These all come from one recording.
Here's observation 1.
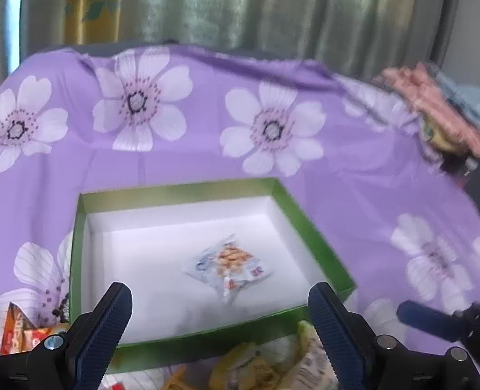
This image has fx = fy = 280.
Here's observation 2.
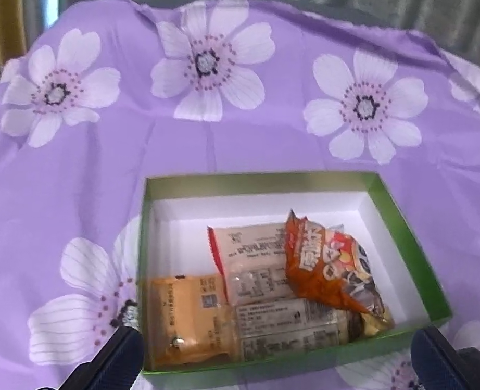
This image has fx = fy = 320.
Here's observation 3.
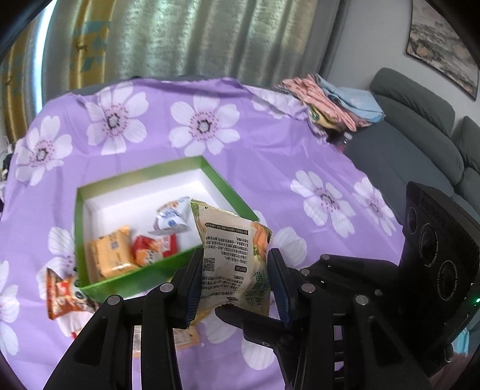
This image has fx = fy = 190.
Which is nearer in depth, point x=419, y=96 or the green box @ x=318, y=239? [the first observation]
The green box @ x=318, y=239
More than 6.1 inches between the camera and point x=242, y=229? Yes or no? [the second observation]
Yes
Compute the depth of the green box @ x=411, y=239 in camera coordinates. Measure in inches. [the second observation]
11.7 inches
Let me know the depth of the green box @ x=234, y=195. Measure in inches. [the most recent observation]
12.4 inches
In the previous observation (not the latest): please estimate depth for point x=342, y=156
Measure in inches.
20.0 inches
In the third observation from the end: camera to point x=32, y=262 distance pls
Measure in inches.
10.5 inches
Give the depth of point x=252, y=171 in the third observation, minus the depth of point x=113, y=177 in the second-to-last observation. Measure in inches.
3.1 inches
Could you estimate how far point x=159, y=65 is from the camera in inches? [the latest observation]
27.3 inches
